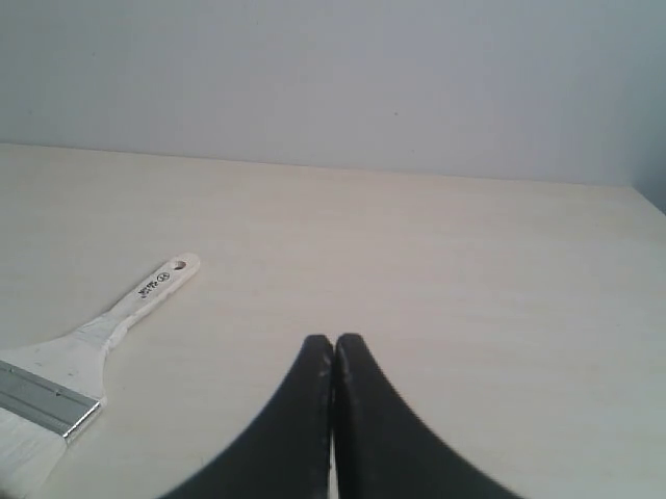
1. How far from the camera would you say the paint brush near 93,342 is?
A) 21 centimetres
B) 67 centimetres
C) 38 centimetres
C
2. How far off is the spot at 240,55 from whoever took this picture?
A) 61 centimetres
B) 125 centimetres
A
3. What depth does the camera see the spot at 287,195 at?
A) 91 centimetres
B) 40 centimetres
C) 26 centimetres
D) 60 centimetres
D
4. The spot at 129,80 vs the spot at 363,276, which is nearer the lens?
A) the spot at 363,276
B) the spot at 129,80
A
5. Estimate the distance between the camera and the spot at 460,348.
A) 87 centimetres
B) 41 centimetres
B
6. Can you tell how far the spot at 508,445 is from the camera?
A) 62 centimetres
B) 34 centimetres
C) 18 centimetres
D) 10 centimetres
B
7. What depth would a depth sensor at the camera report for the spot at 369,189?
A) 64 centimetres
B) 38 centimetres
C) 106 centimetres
A
